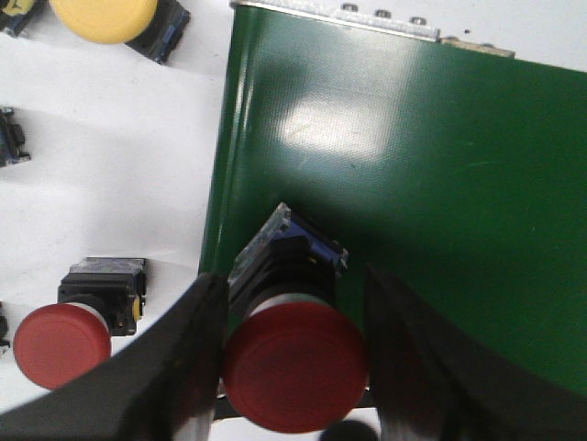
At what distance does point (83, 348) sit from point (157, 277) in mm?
76

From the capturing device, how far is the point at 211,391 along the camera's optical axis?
0.105 meters

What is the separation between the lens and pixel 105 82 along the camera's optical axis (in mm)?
238

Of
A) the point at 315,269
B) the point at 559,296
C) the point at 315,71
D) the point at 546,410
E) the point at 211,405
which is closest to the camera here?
the point at 546,410

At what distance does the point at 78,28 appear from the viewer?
16.4cm

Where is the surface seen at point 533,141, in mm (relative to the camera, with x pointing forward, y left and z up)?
(188, -99, 24)

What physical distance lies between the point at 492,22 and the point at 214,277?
214 mm

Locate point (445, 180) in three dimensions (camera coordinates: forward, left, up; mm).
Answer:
(189, -63, 8)

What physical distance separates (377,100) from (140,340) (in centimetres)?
13.2

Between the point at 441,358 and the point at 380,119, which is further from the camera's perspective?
the point at 380,119

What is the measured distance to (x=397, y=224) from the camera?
19.1 cm

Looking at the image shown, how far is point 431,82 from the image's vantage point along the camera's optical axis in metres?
0.180

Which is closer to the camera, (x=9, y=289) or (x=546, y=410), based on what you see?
(x=546, y=410)

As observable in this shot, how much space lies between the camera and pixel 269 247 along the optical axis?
0.164 meters

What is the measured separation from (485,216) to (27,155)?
22.9 cm

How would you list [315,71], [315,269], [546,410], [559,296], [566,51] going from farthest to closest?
[566,51] > [559,296] > [315,71] > [315,269] > [546,410]

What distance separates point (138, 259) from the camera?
0.835 ft

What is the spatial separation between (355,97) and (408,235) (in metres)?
0.062

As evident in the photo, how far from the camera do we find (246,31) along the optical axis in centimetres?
17.3

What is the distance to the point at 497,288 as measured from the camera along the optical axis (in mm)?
200

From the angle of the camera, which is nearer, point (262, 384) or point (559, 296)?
point (262, 384)

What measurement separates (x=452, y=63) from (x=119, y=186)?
17.9cm

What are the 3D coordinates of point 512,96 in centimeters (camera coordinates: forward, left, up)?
(18.4, -8.8, 4.2)
